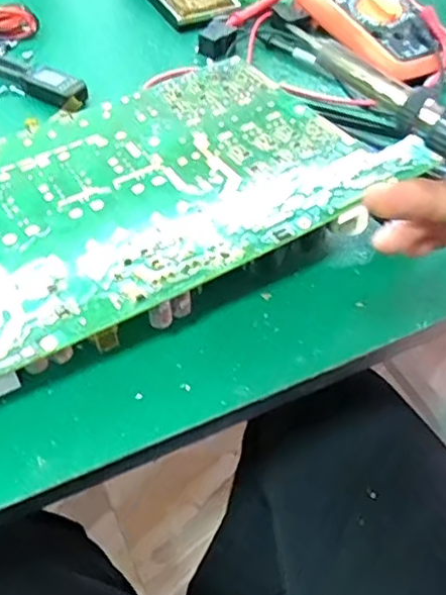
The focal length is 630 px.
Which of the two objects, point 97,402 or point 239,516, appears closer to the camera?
point 97,402

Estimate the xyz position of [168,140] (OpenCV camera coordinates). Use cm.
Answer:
(-3.7, -10.6, 42.3)

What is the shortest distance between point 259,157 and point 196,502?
81.2 centimetres

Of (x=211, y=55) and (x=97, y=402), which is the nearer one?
(x=97, y=402)

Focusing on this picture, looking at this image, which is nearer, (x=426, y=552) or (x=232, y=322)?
(x=232, y=322)

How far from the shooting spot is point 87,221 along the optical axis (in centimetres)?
37.5

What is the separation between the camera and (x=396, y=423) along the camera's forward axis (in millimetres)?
605

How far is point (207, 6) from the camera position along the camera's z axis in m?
0.62

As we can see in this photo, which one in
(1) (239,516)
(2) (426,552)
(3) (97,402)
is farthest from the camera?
(1) (239,516)

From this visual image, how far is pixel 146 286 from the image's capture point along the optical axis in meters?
0.34

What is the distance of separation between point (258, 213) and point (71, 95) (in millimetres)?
238

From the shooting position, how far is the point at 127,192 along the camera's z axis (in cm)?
39.0

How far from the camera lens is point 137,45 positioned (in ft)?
2.04

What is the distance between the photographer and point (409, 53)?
54.6 centimetres

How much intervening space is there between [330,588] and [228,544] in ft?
0.76

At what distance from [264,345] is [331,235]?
3.30 inches

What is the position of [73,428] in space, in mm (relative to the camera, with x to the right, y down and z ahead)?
(-80, 70, 335)

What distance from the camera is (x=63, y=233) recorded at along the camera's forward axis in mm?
369

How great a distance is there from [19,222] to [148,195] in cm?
8.0

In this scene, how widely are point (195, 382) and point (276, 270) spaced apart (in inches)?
3.78

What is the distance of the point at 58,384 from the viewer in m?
0.35

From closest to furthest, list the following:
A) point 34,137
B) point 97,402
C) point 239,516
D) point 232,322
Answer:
point 97,402 < point 232,322 < point 34,137 < point 239,516

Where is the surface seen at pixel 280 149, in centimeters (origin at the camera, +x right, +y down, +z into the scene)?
(3.7, -9.6, 40.8)
